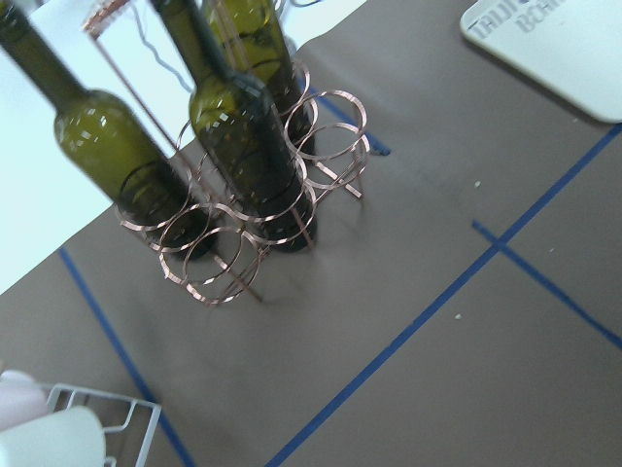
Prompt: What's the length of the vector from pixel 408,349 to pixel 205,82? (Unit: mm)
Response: 328

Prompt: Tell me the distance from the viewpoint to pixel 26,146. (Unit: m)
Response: 0.680

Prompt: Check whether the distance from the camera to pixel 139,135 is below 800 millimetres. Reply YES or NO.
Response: YES

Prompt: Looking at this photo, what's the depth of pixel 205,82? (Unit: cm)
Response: 35.1

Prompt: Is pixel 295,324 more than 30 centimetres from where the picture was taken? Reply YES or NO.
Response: YES

